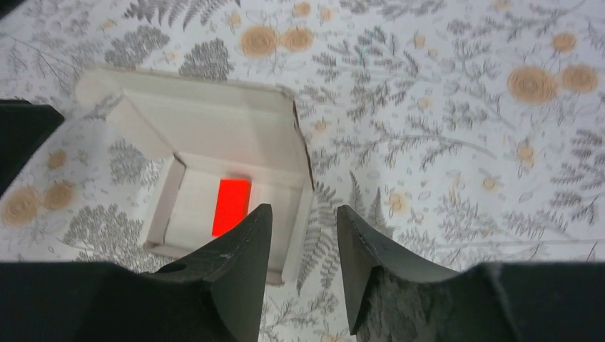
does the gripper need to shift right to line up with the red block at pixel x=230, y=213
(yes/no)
no
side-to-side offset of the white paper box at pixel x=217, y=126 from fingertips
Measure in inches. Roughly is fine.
left by 2
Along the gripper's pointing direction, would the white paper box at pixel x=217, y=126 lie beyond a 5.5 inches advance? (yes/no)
no
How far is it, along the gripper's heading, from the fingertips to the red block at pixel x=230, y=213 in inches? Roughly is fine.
2
